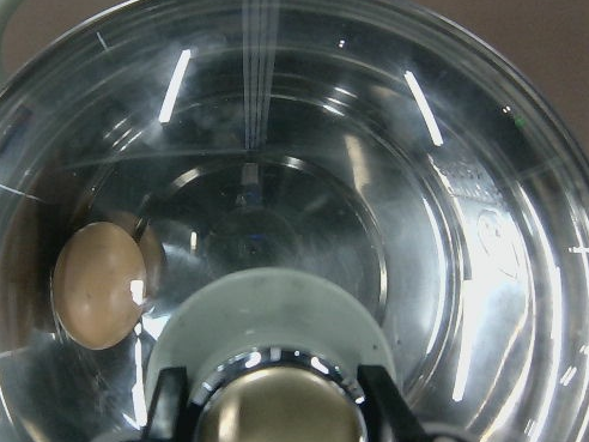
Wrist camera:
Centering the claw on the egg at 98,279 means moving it 7.1 centimetres left and 1.0 centimetres up.
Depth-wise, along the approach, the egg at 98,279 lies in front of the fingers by 9.2 centimetres.
